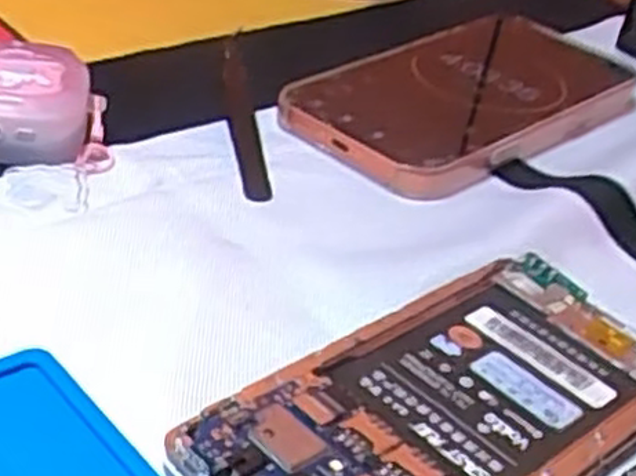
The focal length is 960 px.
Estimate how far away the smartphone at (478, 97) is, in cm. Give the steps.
Opposite edges: (277, 115), (635, 76)
True size parallel to the image plane ≈ 15.2 cm
Size in the image = √((635 − 277)² + (115 − 76)²) = 360 px
Distance = focal length × true size ÷ size in the image = 960 × 15.2 ÷ 360 = 40.5 cm
